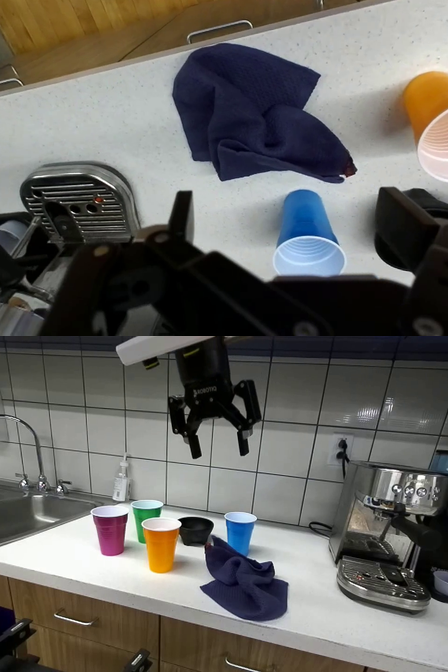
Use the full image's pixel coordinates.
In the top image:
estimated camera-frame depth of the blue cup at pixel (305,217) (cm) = 45.6
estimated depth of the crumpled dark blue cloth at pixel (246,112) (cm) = 42.6
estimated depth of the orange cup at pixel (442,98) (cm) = 33.7
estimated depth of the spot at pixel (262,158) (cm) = 43.6
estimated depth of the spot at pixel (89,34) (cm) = 113.2
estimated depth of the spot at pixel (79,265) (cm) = 10.1
